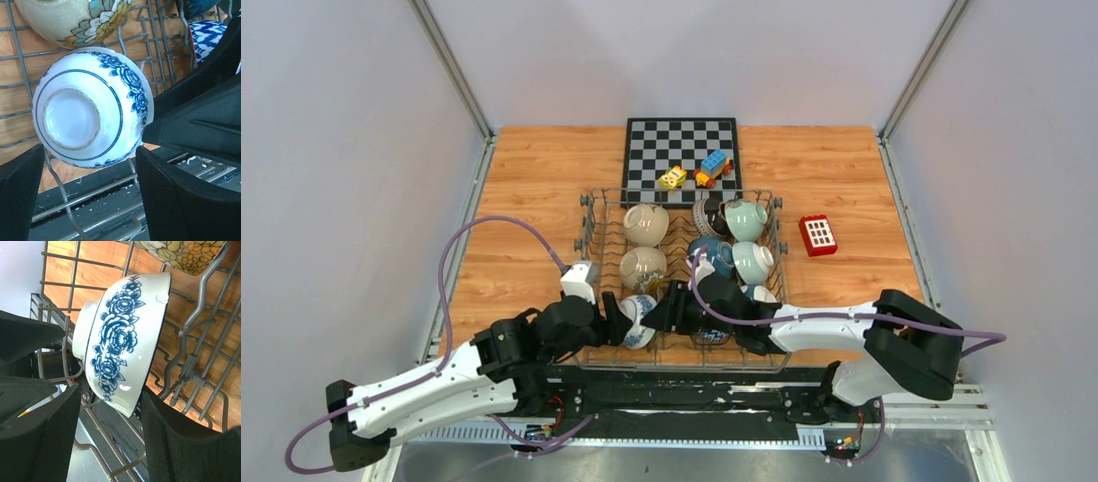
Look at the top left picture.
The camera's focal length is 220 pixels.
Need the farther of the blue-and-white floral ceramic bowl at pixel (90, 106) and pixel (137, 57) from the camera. Checking the blue-and-white floral ceramic bowl at pixel (90, 106) against pixel (137, 57), the farther from the camera turns out to be pixel (137, 57).
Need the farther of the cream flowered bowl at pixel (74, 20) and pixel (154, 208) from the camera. Checking the cream flowered bowl at pixel (74, 20) against pixel (154, 208), the farther from the camera turns out to be the cream flowered bowl at pixel (74, 20).
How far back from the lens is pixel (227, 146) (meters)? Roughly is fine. The depth of pixel (227, 146) is 0.17 meters.
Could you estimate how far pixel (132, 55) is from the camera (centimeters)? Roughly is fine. The distance from the camera to pixel (132, 55) is 30 centimeters.
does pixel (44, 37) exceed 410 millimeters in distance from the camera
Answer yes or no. No
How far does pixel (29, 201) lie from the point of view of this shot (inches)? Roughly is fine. The distance between the lens and pixel (29, 201) is 4 inches.
